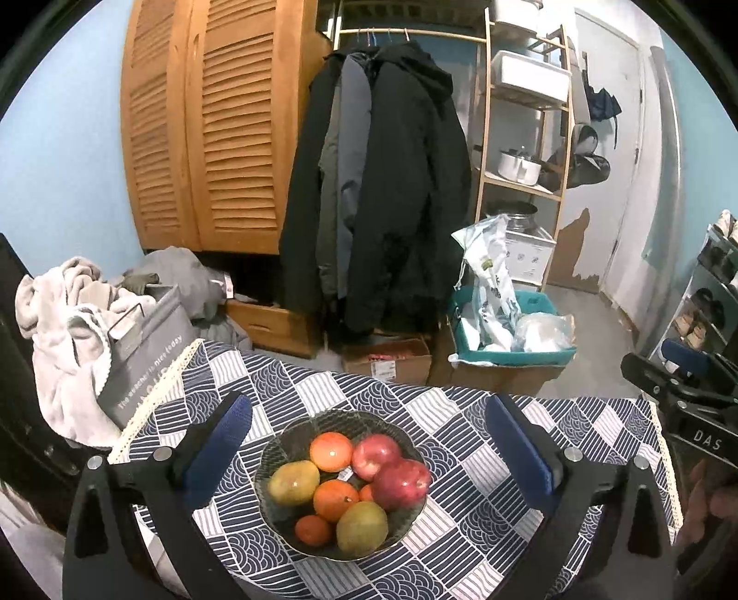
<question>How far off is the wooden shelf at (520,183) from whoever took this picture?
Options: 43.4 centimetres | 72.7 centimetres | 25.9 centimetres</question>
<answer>72.7 centimetres</answer>
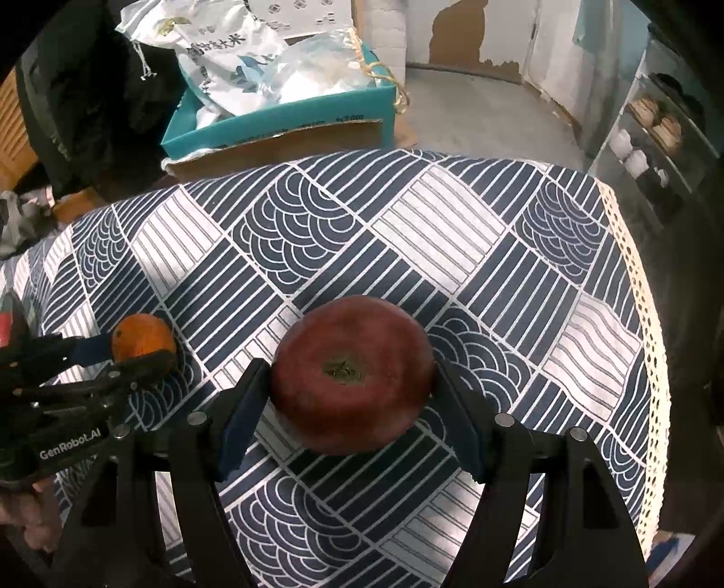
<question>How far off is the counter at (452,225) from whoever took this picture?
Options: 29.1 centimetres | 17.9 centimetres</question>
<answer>17.9 centimetres</answer>
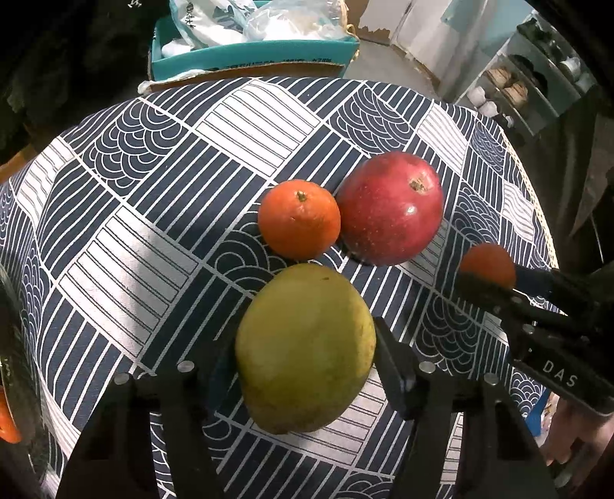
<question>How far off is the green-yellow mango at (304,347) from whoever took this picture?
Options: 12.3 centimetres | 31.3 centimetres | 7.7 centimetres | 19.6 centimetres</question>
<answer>7.7 centimetres</answer>
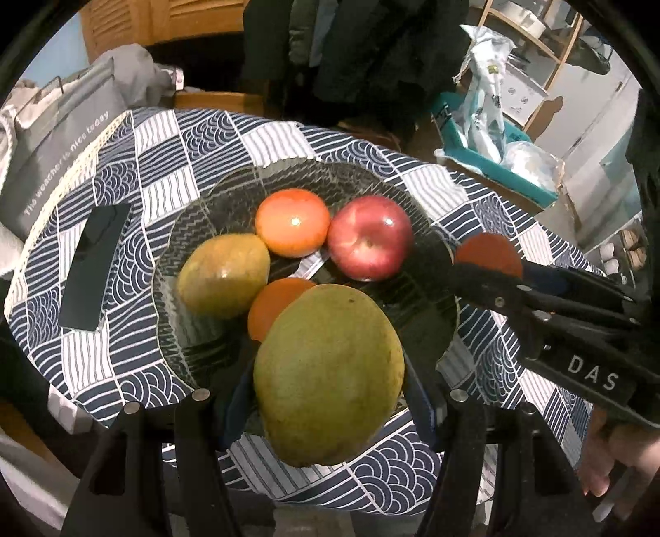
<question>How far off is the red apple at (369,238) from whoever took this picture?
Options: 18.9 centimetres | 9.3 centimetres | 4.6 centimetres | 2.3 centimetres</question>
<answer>18.9 centimetres</answer>
